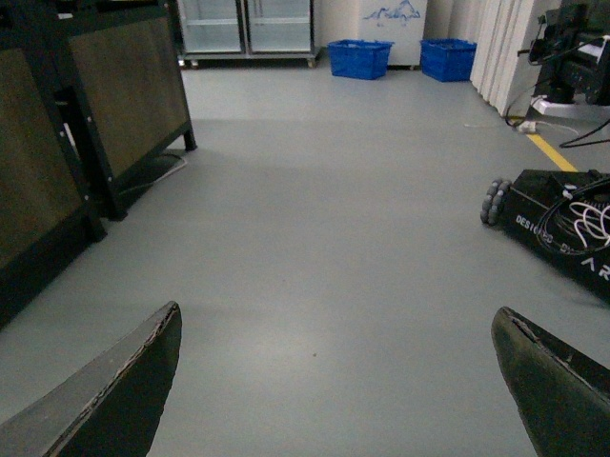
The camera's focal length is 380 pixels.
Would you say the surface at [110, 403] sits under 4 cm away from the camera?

no

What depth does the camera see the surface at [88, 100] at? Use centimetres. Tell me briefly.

I'd estimate 116.7 cm.

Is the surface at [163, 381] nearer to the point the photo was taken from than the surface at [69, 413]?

no

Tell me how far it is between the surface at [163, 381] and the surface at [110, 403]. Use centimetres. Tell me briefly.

Approximately 2.0 cm.

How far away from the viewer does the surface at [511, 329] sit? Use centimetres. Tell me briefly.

It's 9.0 cm away.

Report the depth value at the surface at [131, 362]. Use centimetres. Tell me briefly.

About 7.4 cm from the camera.

